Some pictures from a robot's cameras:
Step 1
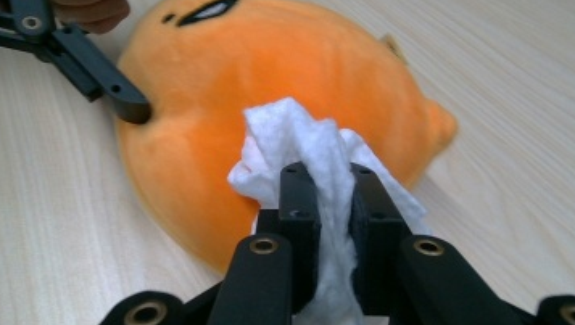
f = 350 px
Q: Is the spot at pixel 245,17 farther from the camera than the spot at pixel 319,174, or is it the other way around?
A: spot at pixel 245,17
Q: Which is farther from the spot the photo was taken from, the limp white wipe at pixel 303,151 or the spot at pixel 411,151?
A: spot at pixel 411,151
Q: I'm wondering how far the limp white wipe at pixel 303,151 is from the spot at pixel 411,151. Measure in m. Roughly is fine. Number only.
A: 0.05
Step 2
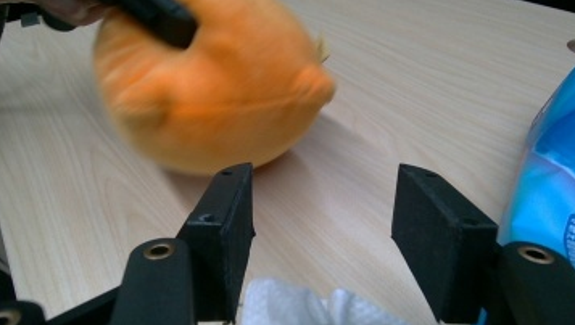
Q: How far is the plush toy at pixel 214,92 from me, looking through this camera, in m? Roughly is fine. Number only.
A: 0.17
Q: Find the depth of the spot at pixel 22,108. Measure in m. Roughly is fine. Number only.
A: 0.32
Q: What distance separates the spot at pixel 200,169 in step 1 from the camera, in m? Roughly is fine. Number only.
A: 0.10
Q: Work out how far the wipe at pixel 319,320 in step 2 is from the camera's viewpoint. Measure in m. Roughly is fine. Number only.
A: 0.13
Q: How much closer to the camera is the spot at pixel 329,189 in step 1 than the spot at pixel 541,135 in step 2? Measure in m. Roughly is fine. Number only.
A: 0.10
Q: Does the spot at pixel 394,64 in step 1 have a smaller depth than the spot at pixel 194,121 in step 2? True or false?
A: True.
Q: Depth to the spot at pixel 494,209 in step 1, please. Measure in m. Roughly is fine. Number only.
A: 0.19
